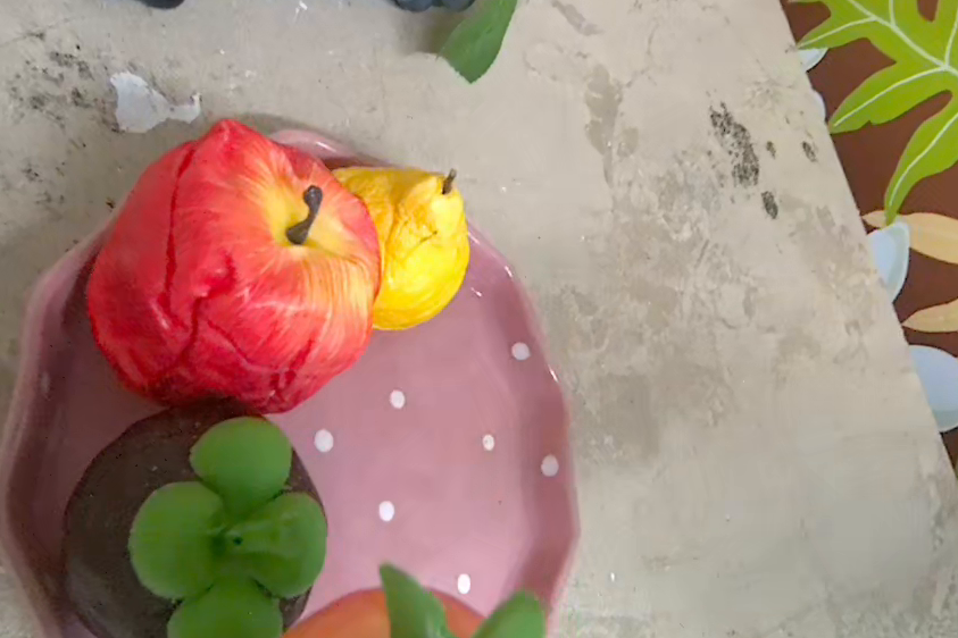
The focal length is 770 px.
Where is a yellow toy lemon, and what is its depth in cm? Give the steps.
Pixel: (414, 200)
Endpoints: (393, 168), (432, 316)
Size in pixels = sqrt((432 - 393)**2 + (316 - 168)**2) = 153 px
True size ~ 4.7 cm
Distance = focal length * true size / size in pixels = 770 * 4.7 / 153 = 23.7 cm
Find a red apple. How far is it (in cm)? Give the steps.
Pixel: (232, 285)
Endpoints: (115, 220), (365, 345)
Size in pixels = sqrt((365 - 115)**2 + (345 - 220)**2) = 280 px
True size ~ 6.8 cm
Distance = focal length * true size / size in pixels = 770 * 6.8 / 280 = 18.7 cm
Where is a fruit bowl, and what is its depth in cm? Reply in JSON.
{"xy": [428, 441], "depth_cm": 27.6}
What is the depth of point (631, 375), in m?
0.373
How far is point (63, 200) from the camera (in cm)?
23.2
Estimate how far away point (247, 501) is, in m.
0.169
